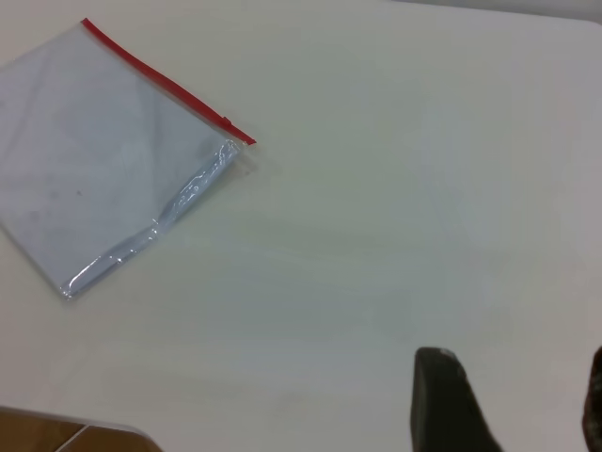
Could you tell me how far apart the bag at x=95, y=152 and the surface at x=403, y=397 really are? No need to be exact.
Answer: That's roughly 0.39 meters.
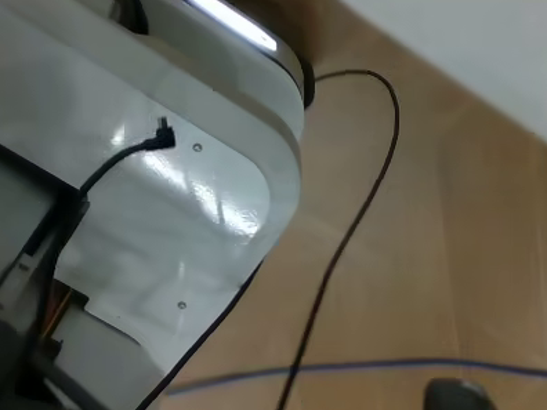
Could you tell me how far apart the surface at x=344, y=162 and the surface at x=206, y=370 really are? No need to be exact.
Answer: That's roughly 0.19 meters.
